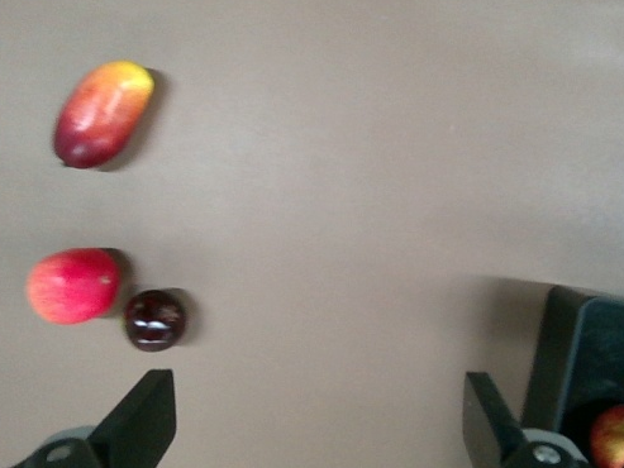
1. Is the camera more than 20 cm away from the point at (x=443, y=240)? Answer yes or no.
yes
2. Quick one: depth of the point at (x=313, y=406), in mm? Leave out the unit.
520
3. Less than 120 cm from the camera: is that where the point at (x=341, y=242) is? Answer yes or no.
yes
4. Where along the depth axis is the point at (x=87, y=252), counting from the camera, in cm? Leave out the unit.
50.3
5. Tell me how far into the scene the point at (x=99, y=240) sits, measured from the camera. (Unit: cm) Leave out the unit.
54.1
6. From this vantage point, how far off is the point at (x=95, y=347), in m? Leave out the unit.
0.552
